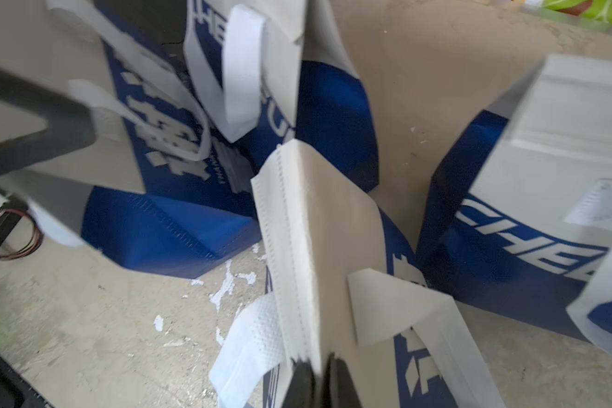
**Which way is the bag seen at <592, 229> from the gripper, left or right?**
Right

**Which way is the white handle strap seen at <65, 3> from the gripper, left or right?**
Left

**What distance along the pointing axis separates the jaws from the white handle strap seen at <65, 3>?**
About 19.3 cm

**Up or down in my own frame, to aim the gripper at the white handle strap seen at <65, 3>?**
Up

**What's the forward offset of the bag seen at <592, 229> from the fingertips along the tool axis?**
About 7.5 cm

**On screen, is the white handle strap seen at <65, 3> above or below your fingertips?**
Above

